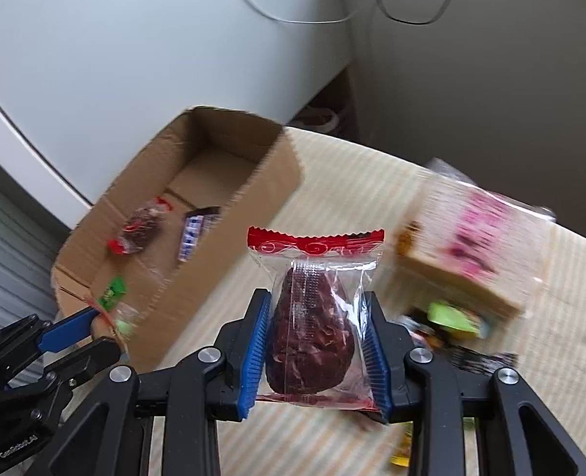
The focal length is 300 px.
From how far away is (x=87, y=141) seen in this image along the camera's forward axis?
0.918 feet

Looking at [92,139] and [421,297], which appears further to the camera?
[92,139]

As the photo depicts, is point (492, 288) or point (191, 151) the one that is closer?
point (492, 288)

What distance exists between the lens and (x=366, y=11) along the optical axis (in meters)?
0.466

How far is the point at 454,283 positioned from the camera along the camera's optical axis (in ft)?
0.565

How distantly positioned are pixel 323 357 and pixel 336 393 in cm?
1.4

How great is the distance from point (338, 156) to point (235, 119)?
0.111 m

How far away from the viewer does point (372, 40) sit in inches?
20.51

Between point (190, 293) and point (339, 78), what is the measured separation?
645 millimetres

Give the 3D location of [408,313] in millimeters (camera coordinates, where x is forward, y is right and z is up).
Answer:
(193, 80, -53)

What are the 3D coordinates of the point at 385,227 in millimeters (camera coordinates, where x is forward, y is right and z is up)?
(235, 75, 8)

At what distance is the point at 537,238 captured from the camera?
15.5cm

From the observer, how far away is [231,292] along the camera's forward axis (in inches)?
9.72

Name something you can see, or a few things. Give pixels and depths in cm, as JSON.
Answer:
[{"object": "bagged sandwich", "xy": [469, 247], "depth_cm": 16.9}, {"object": "box", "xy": [260, 203], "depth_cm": 24.1}, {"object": "dark red dried fruit", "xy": [311, 329], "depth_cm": 9.1}]

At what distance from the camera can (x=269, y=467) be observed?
0.541 ft

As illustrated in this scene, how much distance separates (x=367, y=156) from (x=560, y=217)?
63.5 cm

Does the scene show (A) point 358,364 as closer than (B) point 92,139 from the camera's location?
Yes

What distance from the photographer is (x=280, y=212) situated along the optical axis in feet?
0.902
